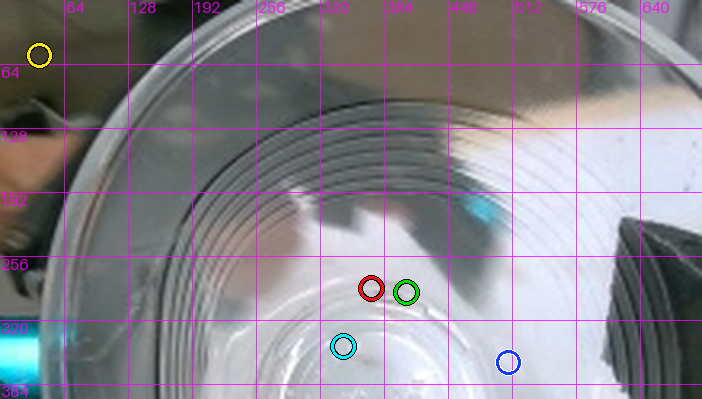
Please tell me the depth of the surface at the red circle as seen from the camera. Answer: 12.9 cm.
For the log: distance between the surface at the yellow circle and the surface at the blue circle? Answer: 244.0 cm.
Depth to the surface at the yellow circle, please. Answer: 226.8 cm.
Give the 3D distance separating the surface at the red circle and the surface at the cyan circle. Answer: 1.3 cm.
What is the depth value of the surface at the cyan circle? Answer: 12.1 cm.
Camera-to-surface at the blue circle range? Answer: 12.0 cm.
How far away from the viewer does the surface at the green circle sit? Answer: 12.9 cm.
